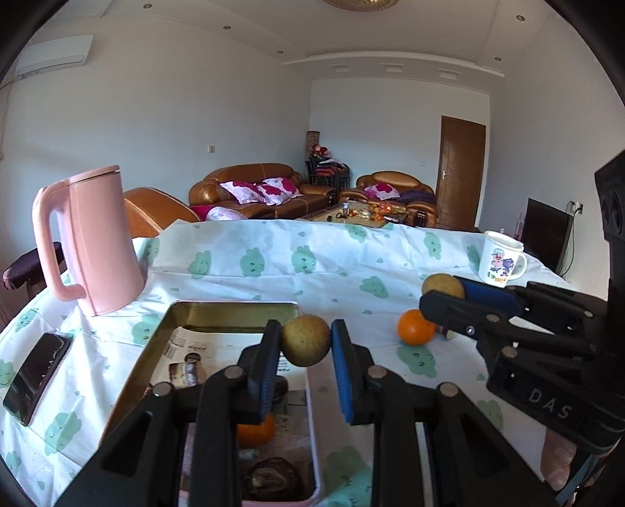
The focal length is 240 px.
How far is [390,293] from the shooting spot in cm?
36.1

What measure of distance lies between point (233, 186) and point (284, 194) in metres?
0.722

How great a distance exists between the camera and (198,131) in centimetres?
228.8

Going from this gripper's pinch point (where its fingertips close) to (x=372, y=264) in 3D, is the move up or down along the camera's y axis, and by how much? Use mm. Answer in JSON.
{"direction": "up", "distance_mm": 39}

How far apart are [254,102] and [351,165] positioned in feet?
7.224

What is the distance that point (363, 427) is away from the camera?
0.537 ft

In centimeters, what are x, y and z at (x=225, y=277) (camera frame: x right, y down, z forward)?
(-13.7, 1.8, 39.0)

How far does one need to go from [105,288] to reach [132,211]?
3.489ft

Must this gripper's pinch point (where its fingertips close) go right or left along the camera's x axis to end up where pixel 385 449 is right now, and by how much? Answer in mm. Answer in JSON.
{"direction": "right", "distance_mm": 21}

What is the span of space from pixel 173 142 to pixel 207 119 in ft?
1.897

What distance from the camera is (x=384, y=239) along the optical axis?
45.4 centimetres

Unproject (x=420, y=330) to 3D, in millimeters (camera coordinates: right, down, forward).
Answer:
(130, 72, 241)

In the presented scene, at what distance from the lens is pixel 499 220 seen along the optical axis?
283.9 cm

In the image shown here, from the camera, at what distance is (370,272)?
0.419m

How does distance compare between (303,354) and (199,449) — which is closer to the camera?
(199,449)

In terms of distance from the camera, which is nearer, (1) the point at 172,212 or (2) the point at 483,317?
(2) the point at 483,317

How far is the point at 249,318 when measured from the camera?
26.2cm

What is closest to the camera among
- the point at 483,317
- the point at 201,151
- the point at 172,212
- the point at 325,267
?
the point at 483,317

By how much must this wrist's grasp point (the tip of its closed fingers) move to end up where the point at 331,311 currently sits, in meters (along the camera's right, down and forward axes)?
(0.035, 0.025, 0.183)

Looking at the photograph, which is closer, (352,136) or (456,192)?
(456,192)

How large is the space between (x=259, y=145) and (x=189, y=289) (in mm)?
3505

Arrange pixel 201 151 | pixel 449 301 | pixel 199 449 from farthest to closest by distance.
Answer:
pixel 201 151 > pixel 449 301 > pixel 199 449

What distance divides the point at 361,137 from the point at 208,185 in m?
3.064

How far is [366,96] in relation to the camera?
3588 millimetres

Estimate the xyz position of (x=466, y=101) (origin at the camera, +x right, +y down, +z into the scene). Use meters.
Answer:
(2.919, -3.018, 2.798)

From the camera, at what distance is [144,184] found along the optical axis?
1.908m

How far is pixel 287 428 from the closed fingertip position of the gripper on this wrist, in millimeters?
104
